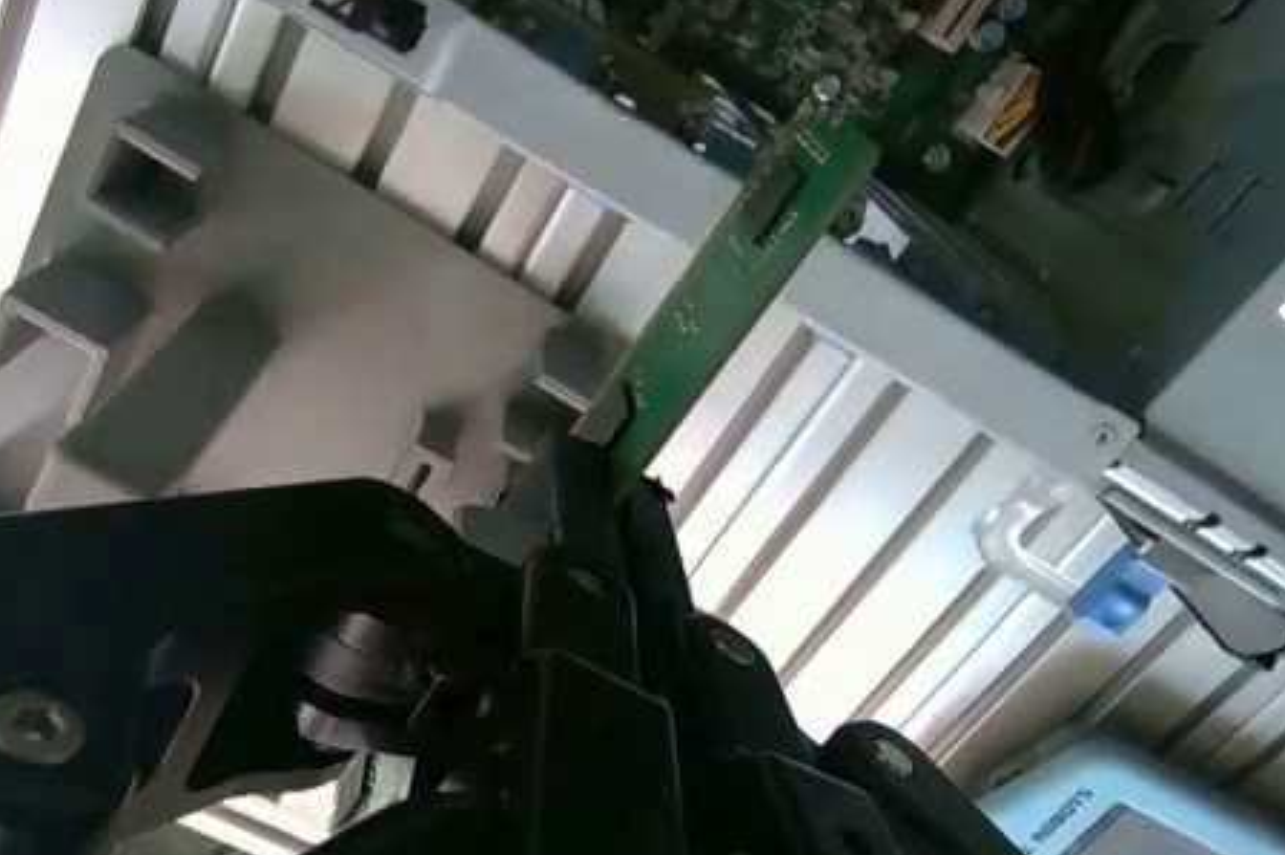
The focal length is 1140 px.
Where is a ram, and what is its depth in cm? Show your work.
Location: (738, 279)
Endpoints: (603, 439), (844, 125)
Apparent size = √((844 - 603)² + (439 - 125)²) = 396 px
Actual size ≈ 5.3 cm
Distance from the camera = focal length × actual size / apparent size = 1140 × 5.3 / 396 = 15.3 cm
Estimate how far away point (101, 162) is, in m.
0.337
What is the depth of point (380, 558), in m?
0.112
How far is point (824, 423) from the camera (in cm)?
41.4
